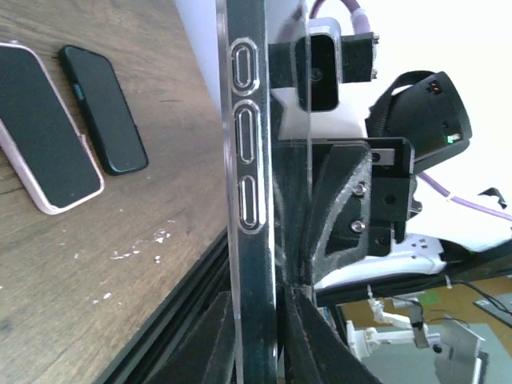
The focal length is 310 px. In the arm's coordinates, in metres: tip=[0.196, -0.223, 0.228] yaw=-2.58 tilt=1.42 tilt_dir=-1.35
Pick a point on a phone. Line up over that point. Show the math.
Phone: at (90, 71)
Where the gripper would land: (261, 308)
Error right in the picture ≈ -0.021 m
Error up in the picture ≈ 0.314 m
Picture right, in the arm's axes = (cos(yaw), sin(yaw)) = (cos(-2.58), sin(-2.58)) = (-0.846, -0.533)
Picture up, in the arm's axes = (-sin(yaw), cos(yaw)) = (0.533, -0.846)
Move = error right * picture right + error up * picture up = -0.021 * (-0.846, -0.533) + 0.314 * (0.533, -0.846) = (0.185, -0.254) m
Goal = tip + move = (0.196, -0.223) + (0.185, -0.254) = (0.381, -0.477) m
Length of the move = sqrt(0.185^2 + (-0.254)^2) = 0.314 m
Lined up already (within 0.02 m)? 0.314 >= 0.02, so no
